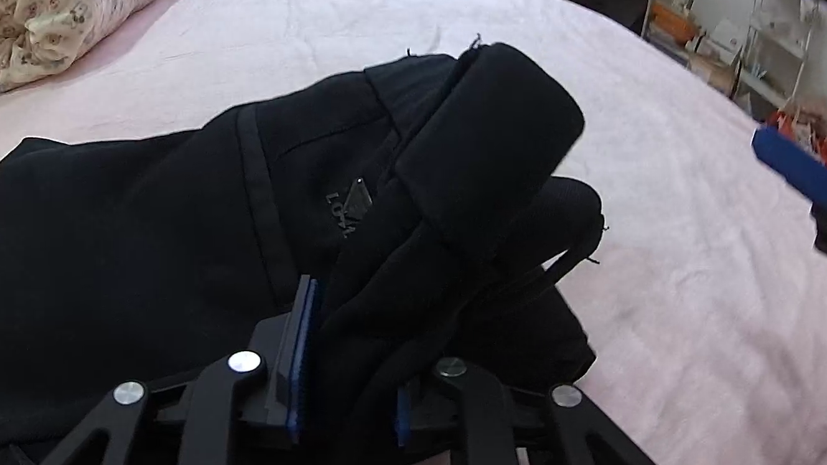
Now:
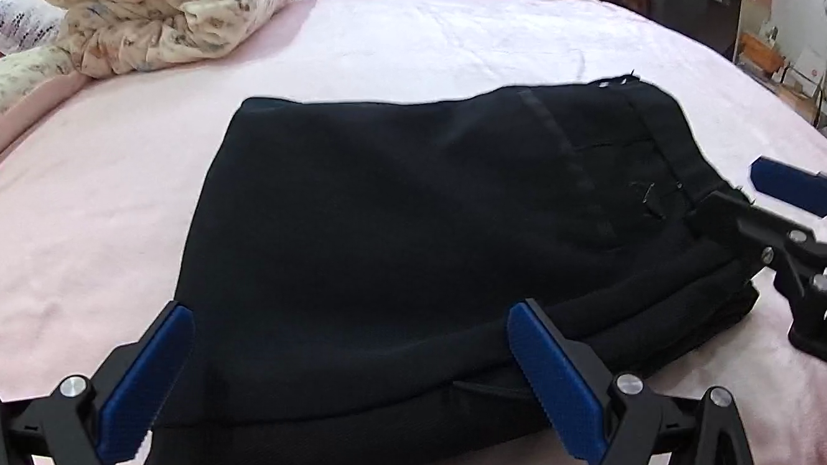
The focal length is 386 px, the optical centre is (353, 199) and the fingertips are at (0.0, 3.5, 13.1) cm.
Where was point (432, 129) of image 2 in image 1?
[133, 173]
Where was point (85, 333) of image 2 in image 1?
out of view
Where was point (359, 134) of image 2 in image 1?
[53, 188]
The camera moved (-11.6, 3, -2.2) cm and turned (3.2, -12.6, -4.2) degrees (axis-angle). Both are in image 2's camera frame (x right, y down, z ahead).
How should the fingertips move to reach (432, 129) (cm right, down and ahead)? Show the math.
Same point in image 1: (133, 173)
Lens distortion: too large to triangulate
Depth by eye ≈ 20.9 cm
Right of the camera ≈ 4.4 cm
Down from the camera ≈ -3.9 cm
Offset = (right, down, depth) − fingertips = (4.4, -3.9, 20.9) − (0.0, 3.5, 13.1) = (4.4, -7.4, 7.8) cm
Between the fingers? no
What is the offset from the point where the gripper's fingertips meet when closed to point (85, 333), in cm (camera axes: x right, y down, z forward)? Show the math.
Same point in image 1: out of view, so can't triangulate
Depth by eye ≈ 17.1 cm
Right of the camera ≈ -15.3 cm
Down from the camera ≈ 7.7 cm
Offset = (right, down, depth) − fingertips = (-15.3, 7.7, 17.1) − (0.0, 3.5, 13.1) = (-15.3, 4.2, 4.0) cm
Between the fingers? no
